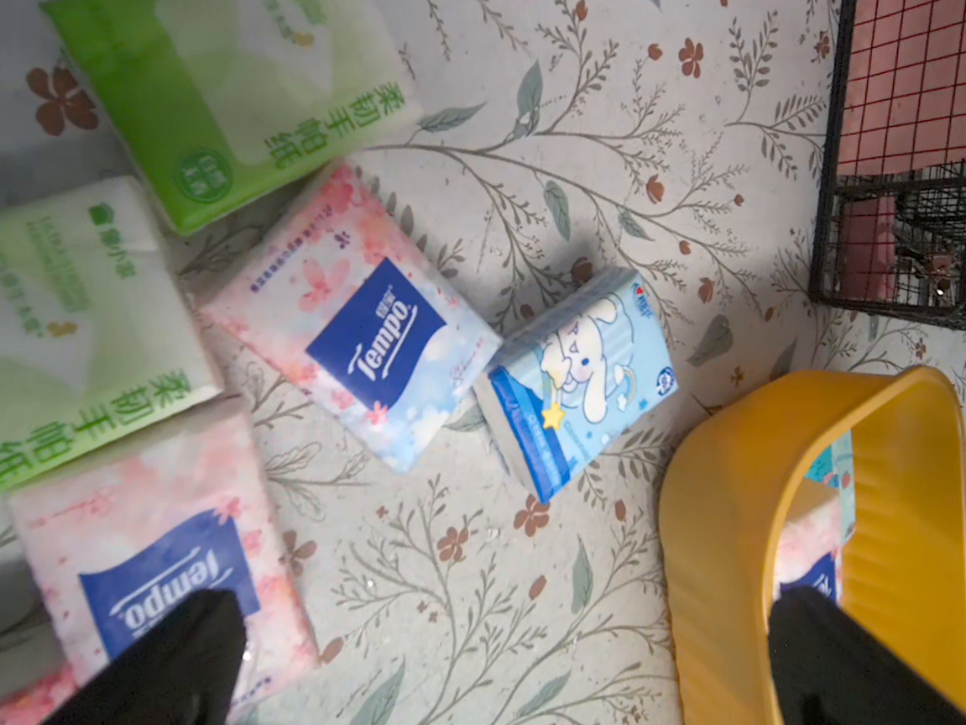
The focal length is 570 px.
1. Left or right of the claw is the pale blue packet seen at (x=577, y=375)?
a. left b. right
b
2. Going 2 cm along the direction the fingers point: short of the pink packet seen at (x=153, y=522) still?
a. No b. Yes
b
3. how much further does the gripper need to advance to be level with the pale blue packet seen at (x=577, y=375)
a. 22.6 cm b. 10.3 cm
b
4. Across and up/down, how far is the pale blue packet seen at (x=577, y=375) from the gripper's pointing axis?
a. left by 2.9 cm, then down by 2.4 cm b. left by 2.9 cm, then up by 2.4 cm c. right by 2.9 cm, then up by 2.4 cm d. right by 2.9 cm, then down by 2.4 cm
d
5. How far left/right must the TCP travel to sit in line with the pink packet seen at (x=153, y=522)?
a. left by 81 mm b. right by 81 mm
a
